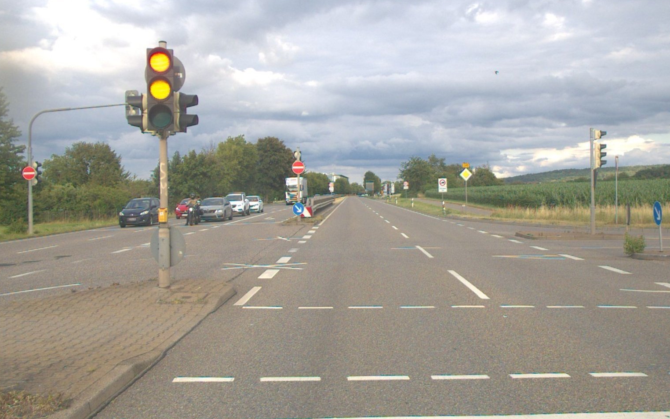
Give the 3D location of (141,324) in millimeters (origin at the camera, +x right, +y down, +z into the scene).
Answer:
(-2258, 1280, 8457)

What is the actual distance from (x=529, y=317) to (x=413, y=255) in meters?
8.99

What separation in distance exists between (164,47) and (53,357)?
5258 millimetres

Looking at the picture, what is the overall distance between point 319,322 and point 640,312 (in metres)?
4.28

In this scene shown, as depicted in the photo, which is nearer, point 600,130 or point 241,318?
point 241,318

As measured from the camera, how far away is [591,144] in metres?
25.3

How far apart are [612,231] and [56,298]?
80.1 ft

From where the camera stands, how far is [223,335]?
7.92 meters

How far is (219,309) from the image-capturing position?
370 inches

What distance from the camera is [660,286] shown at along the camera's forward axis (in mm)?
11999

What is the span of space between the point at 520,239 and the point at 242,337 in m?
18.4

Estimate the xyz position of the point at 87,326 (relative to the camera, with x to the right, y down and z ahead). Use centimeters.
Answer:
(-286, 129, 841)

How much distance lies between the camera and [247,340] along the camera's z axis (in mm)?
7569

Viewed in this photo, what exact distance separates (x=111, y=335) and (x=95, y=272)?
7530mm

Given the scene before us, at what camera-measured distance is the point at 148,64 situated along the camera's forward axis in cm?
1014

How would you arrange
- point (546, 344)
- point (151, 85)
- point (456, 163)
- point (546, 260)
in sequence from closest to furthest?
point (546, 344) < point (151, 85) < point (546, 260) < point (456, 163)

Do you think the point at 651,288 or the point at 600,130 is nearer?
the point at 651,288

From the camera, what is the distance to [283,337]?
304 inches

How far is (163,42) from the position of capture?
1053 cm

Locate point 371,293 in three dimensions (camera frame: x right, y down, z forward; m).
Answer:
(0.58, 1.24, 11.05)

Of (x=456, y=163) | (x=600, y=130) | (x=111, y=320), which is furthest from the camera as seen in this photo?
(x=456, y=163)

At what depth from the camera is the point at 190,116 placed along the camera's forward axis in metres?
10.5
